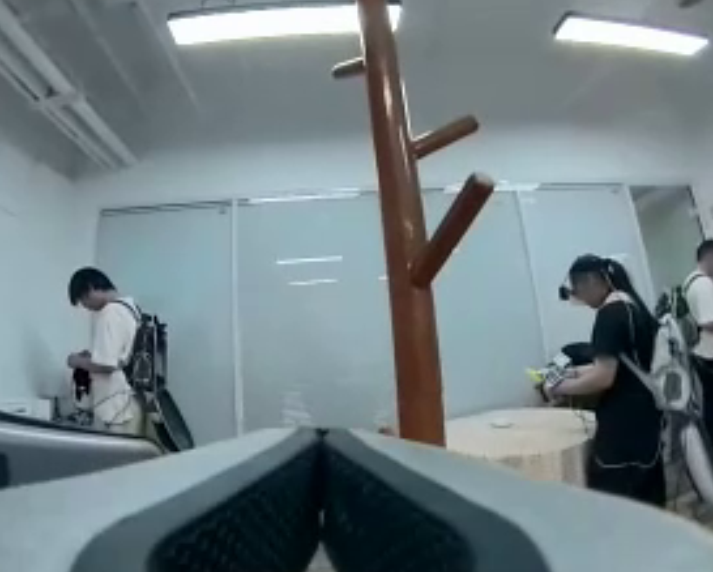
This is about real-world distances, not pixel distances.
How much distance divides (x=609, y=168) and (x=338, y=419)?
297.3cm

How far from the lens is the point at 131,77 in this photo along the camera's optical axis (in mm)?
2467

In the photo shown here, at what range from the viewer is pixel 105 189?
100.35 inches

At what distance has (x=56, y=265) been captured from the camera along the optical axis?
227.9cm

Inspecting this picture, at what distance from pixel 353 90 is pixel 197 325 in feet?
6.98

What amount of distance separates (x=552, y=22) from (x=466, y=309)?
7.738 ft

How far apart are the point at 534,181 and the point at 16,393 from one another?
382.1cm

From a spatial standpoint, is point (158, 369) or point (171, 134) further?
point (171, 134)

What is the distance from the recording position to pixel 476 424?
228.6 centimetres

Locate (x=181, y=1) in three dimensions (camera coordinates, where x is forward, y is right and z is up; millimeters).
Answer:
(2046, -1151, 1873)

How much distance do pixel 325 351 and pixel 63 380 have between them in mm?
1792

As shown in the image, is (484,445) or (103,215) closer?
(484,445)

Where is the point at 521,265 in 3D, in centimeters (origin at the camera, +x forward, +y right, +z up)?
(277.3, 119.5, 13.4)

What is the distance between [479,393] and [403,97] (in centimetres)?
259.5

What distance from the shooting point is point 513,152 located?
9.594ft

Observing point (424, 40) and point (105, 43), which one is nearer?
point (105, 43)

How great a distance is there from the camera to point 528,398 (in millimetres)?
2631

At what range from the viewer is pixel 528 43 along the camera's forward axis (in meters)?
2.76

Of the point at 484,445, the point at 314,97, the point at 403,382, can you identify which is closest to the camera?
the point at 403,382

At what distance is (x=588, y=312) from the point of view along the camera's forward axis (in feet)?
9.06

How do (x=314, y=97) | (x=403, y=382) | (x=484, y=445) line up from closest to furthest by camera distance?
(x=403, y=382) < (x=484, y=445) < (x=314, y=97)

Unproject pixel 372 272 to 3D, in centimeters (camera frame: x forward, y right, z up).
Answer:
(267.7, 10.8, 8.6)

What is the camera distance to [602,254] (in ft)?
9.36
